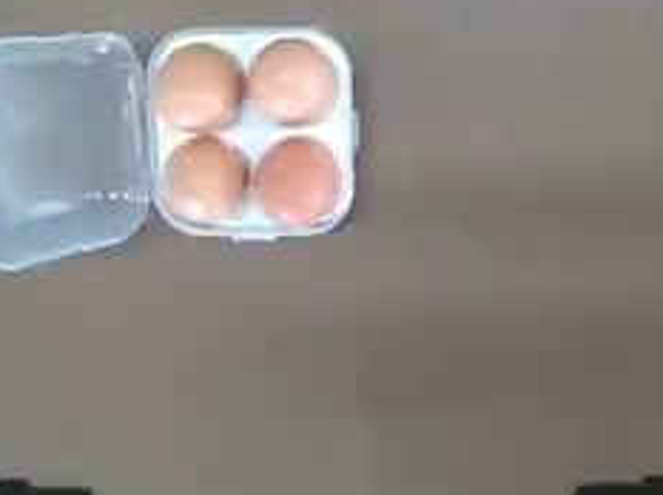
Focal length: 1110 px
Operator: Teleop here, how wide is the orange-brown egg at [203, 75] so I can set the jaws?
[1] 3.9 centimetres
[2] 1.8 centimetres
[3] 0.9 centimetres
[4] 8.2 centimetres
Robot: 1
